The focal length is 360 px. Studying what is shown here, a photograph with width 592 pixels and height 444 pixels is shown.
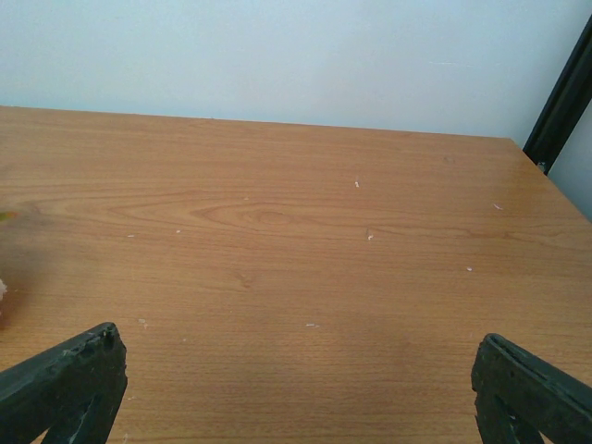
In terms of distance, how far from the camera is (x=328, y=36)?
399 millimetres

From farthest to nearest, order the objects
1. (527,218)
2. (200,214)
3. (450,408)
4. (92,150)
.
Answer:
(92,150) → (527,218) → (200,214) → (450,408)

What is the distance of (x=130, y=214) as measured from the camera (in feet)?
0.97

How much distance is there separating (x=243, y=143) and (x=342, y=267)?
20.5cm

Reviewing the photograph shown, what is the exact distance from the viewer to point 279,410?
0.600 feet

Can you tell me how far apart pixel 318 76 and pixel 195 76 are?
0.483ft

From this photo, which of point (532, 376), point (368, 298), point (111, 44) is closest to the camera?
point (532, 376)

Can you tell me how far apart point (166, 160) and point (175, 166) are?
0.02 meters

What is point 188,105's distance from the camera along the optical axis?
45.5 cm

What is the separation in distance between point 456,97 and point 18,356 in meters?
0.48

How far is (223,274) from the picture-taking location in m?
0.25

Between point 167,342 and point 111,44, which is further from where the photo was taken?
point 111,44

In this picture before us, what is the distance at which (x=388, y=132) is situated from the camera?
0.45 m

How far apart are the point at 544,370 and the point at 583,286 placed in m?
0.25

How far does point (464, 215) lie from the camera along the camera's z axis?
0.32 m

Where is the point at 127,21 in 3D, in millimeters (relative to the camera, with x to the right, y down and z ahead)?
(-188, -221, 398)

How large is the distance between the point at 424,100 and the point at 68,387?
45.6 centimetres

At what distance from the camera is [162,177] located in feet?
1.12

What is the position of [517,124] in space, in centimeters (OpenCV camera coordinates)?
(28.0, -12.1, 45.3)

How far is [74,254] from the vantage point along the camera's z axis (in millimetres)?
258

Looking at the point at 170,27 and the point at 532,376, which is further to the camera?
the point at 170,27

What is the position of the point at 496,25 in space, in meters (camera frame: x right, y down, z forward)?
(0.216, -0.210, 0.385)
